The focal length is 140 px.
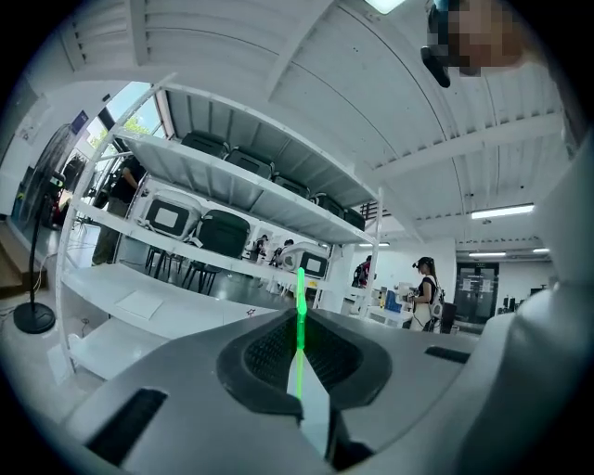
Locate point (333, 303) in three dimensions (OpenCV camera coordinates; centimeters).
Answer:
(40.8, 74.7, 147.4)

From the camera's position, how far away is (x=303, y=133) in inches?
61.23

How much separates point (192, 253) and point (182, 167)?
598mm

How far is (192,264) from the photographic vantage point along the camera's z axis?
1769mm

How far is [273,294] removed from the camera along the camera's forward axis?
358.7 cm

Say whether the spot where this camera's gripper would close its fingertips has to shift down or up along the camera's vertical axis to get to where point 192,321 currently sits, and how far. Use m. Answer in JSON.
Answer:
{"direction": "down", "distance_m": 0.386}

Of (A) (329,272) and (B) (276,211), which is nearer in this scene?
(B) (276,211)

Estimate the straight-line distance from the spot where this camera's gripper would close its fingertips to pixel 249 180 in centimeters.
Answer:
68.0

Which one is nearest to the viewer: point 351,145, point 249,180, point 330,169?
point 249,180

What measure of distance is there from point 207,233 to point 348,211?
3.530 feet

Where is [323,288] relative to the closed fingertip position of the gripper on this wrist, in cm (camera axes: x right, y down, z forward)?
(15.1, 25.4, 71.4)

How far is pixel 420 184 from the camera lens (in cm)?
195.2

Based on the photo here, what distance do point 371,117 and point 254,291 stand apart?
156.41 inches

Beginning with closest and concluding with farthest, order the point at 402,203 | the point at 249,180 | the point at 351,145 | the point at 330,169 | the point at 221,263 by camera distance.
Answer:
the point at 221,263 < the point at 249,180 < the point at 330,169 < the point at 351,145 < the point at 402,203

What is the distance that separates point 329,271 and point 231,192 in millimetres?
1307

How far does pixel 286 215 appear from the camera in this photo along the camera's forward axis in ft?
3.606

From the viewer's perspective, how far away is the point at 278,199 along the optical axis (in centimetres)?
84.1

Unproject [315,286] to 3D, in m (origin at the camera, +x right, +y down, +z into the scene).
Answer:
(0.103, 0.283, 0.792)

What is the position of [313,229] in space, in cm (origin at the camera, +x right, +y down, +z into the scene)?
(14.5, -7.8, 128.5)

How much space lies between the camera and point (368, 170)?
2.035 m

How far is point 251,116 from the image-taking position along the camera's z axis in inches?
26.86

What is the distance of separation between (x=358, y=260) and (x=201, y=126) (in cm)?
526.2

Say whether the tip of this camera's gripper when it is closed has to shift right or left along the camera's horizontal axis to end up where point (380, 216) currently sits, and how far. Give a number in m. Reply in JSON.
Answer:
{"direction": "right", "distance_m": 0.768}

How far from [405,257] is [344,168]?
4434mm

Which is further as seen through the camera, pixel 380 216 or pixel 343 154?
pixel 343 154

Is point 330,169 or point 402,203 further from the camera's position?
point 402,203

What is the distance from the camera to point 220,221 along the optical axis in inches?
28.95
